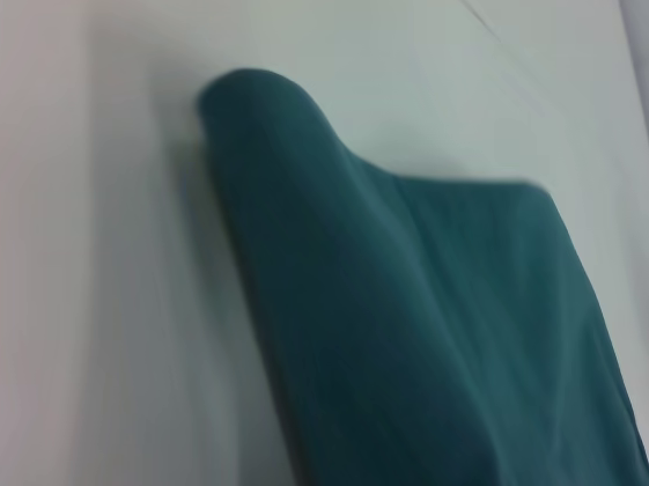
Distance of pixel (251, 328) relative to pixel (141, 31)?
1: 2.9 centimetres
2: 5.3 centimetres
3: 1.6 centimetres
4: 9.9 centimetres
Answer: 4
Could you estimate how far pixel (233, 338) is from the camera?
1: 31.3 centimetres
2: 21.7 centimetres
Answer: 2
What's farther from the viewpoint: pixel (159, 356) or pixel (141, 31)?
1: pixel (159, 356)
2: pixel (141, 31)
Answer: 2
